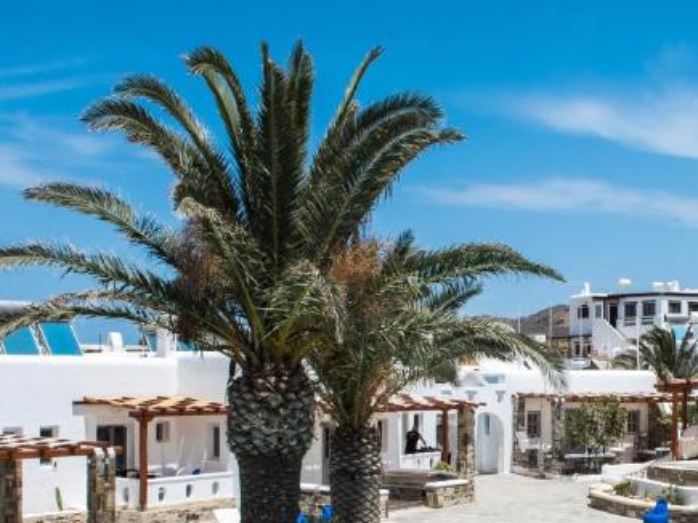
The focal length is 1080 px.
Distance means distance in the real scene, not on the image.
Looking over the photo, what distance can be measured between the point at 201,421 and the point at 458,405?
7858mm

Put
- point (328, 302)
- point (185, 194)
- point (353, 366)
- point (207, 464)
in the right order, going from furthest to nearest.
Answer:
point (207, 464) → point (353, 366) → point (185, 194) → point (328, 302)

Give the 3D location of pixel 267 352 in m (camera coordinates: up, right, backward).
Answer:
(-0.95, -0.84, -11.47)

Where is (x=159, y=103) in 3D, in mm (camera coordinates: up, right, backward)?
(1628, -1943, -12025)

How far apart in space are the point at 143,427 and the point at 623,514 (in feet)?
38.5

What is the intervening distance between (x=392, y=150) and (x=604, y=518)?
663 inches

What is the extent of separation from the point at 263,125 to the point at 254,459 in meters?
3.44

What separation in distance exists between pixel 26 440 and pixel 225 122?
11.7 metres

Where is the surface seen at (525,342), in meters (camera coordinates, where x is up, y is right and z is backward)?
(-1.06, 2.32, -14.11)

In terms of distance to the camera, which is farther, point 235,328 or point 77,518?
point 77,518

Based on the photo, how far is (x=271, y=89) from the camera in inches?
451

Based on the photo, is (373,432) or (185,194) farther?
(373,432)

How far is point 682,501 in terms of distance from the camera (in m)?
25.7

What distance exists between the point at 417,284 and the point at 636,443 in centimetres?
3082

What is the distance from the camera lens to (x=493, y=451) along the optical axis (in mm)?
37855

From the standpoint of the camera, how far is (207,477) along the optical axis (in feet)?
88.2

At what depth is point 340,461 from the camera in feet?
48.8

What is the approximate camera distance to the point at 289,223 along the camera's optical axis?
11.6m

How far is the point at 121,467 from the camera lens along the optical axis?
2856cm

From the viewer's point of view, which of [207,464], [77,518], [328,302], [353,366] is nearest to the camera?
[328,302]

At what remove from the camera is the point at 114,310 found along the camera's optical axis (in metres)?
12.2

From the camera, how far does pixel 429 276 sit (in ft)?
42.5

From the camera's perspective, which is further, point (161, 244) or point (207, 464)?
point (207, 464)
